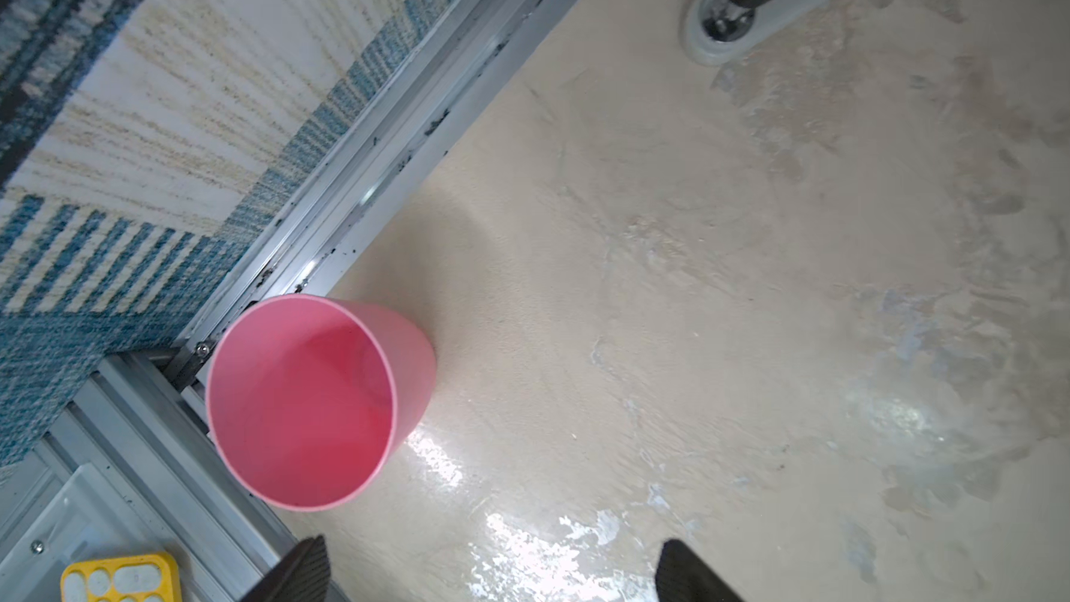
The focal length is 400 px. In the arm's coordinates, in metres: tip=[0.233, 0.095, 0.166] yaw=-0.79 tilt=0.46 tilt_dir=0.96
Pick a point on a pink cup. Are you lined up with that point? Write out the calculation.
Pink cup: pixel (311, 402)
Spot straight below the gripper: (516, 415)
Offset right in the image ≈ -0.107 m
Offset up in the image ≈ 0.014 m
Image right, in the arm's axes = (cos(yaw), sin(yaw)) = (cos(-0.79), sin(-0.79)) = (0.704, -0.710)
Image up, in the arm's axes = (-sin(yaw), cos(yaw)) = (0.710, 0.704)
Move = offset right × image right + offset up × image up = -0.107 × (0.704, -0.710) + 0.014 × (0.710, 0.704) = (-0.065, 0.086) m
Goal = tip + move = (0.233, 0.095) + (-0.065, 0.086) = (0.168, 0.181) m
Distance to move = √((-0.065)² + 0.086²) = 0.108 m
Lined up (within 0.02 m)? 0.108 ≥ 0.02, so no
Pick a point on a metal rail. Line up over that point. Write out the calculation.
Metal rail: pixel (335, 191)
Spot straight below the gripper: (516, 415)
Offset right in the image ≈ -0.134 m
Offset up in the image ≈ 0.145 m
Image right, in the arm's axes = (cos(yaw), sin(yaw)) = (cos(-0.79), sin(-0.79)) = (0.704, -0.710)
Image up, in the arm's axes = (-sin(yaw), cos(yaw)) = (0.710, 0.704)
Move = offset right × image right + offset up × image up = -0.134 × (0.704, -0.710) + 0.145 × (0.710, 0.704) = (0.009, 0.197) m
Goal = tip + move = (0.233, 0.095) + (0.009, 0.197) = (0.242, 0.292) m
Distance to move = √(0.009² + 0.197²) = 0.197 m
Already lined up (within 0.02 m)? 0.197 ≥ 0.02, so no
